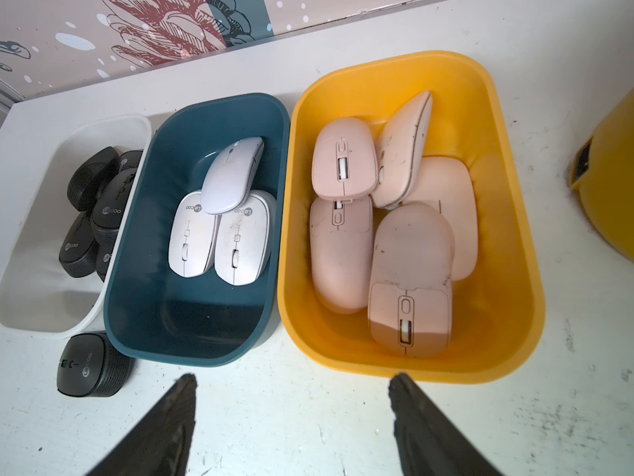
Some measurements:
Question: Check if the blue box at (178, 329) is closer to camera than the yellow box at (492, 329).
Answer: no

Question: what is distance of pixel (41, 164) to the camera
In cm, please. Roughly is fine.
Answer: 43 centimetres

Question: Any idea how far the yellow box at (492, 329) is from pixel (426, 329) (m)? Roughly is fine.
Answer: 0.04 metres

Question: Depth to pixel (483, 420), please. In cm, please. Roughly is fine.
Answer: 21 centimetres

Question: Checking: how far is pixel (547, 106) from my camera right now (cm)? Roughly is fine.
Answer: 27 centimetres

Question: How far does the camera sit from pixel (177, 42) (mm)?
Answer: 445 millimetres

